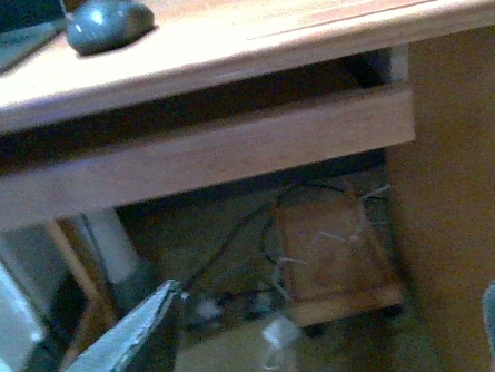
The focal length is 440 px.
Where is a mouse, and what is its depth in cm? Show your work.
Position in the image: (109, 22)
Edge pixels: (66, 35), (151, 10)
Apparent span = √((151 − 66)² + (35 − 10)²) = 89 px
Physical span ≈ 8.2 cm
Distance from the camera = focal length × physical span ÷ apparent span = 440 × 8.2 ÷ 89 = 40.5 cm
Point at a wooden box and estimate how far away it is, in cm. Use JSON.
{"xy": [334, 251], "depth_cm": 118.1}
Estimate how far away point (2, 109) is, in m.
0.317
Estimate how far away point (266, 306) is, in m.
1.169
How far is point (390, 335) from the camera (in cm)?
100.4
